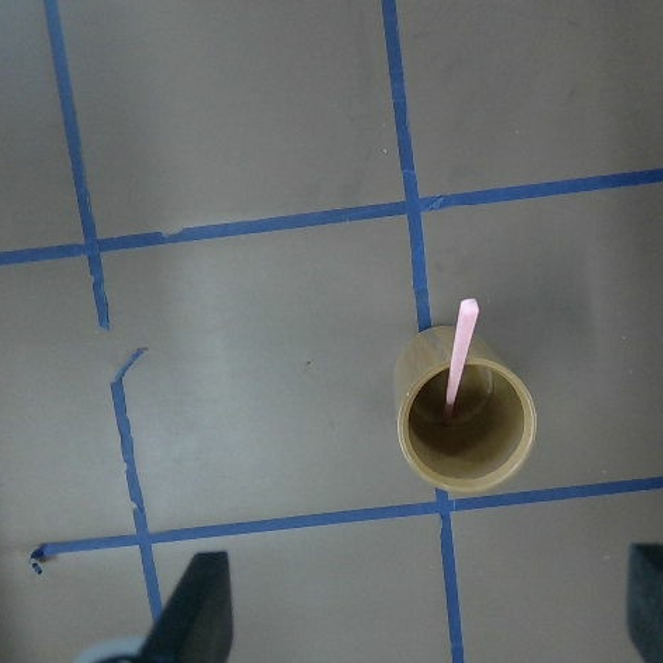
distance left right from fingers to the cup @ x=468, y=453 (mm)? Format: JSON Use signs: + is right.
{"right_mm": 49}
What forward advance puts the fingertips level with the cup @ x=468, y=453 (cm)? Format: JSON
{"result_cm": 27.2}
